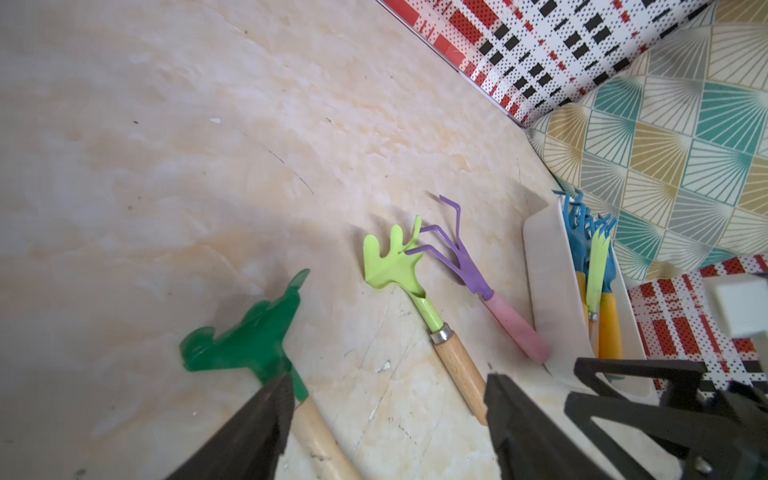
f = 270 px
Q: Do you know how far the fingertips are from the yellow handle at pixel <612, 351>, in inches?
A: 15.3 in.
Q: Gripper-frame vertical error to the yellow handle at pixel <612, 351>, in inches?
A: Down 7.4 in.
